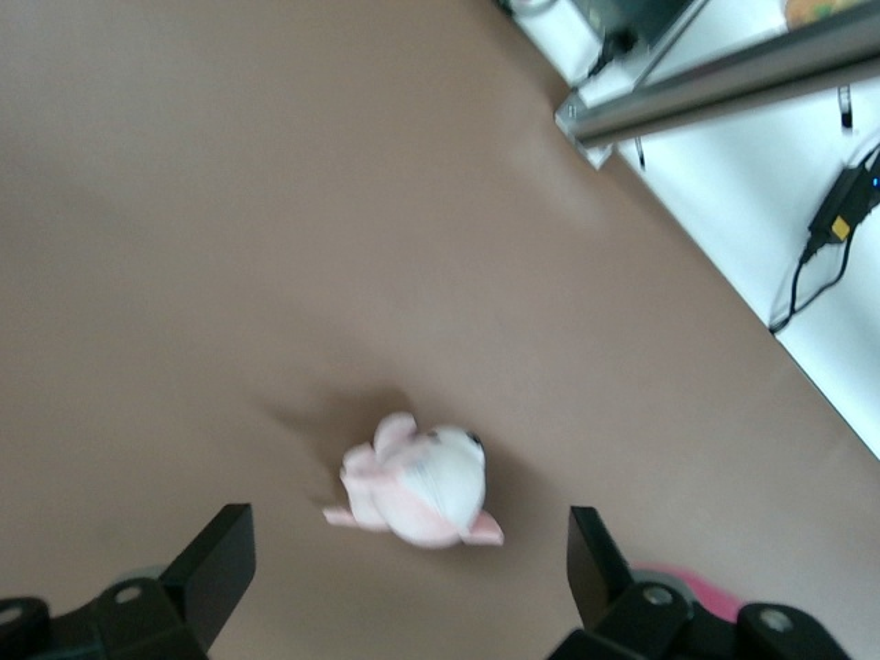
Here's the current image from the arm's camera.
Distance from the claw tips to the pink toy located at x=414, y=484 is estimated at 293 mm.
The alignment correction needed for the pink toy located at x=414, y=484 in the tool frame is 15 mm left and 88 mm down.
